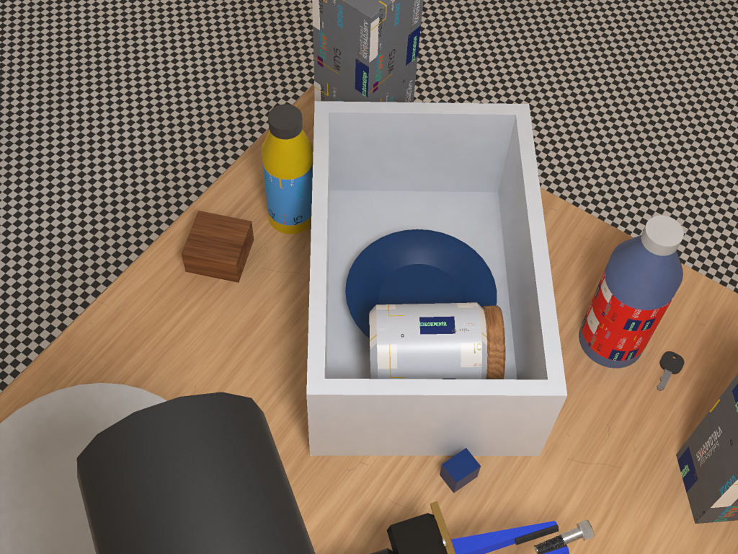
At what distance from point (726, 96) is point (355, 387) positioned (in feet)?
6.03

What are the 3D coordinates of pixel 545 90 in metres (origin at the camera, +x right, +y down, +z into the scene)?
(0.414, -0.438, 2.285)

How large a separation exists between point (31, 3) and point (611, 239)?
188.8 cm

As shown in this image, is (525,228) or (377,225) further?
(377,225)

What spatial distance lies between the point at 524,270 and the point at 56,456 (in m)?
0.43

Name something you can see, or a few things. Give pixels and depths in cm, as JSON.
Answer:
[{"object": "bolt", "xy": [567, 537], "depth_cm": 67.7}, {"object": "bottle", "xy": [287, 171], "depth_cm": 88.3}]

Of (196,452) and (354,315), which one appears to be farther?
(354,315)

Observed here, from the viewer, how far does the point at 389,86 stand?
0.94 metres

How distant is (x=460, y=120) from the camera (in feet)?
2.98

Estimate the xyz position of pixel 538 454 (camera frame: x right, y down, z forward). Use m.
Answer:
(0.147, 0.154, 0.845)

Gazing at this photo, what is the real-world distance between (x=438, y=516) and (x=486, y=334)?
171 millimetres

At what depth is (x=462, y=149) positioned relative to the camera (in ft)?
3.09

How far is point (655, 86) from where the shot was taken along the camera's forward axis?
2.30 meters

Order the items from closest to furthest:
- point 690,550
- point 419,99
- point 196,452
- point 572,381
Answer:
1. point 196,452
2. point 690,550
3. point 572,381
4. point 419,99

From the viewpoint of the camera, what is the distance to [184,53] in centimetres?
231.6

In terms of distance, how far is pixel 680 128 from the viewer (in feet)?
7.33

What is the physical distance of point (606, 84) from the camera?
2.30 metres

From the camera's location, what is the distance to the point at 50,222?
203.9cm
